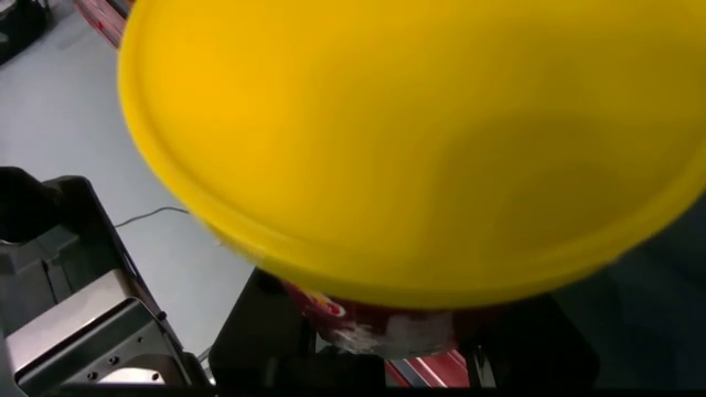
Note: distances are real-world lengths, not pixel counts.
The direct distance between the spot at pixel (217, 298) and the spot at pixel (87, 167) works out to 0.92 metres.
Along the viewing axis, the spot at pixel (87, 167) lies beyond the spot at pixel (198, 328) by 0.36 metres.
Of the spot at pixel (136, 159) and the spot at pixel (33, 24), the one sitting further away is the spot at pixel (33, 24).
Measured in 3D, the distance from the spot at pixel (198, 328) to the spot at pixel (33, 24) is 2.15 metres.
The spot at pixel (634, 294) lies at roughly 0.22 metres from the camera.
